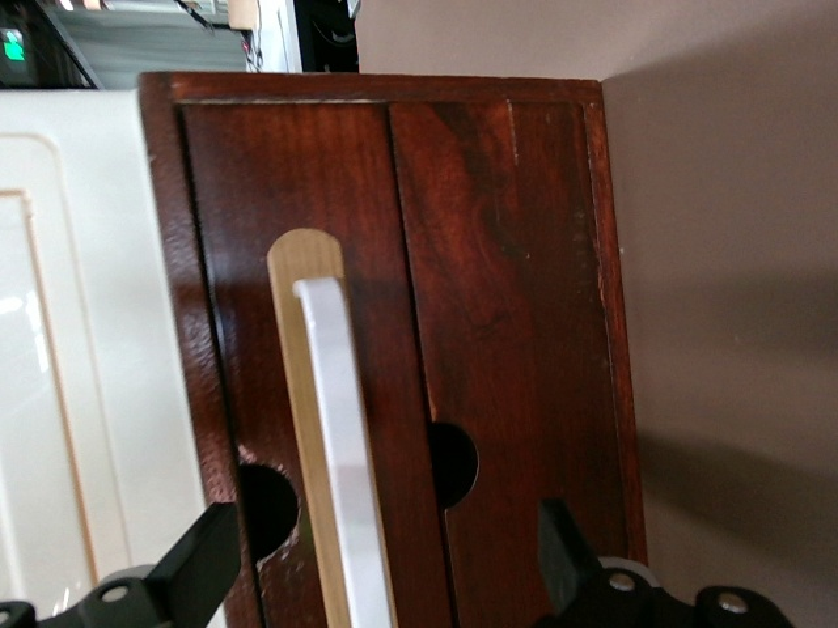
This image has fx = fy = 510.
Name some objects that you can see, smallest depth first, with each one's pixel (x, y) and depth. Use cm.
- white wooden handle: [338, 390], 18.1 cm
- white cabinet: [98, 471], 18.7 cm
- dark brown wooden cabinet: [473, 219], 23.0 cm

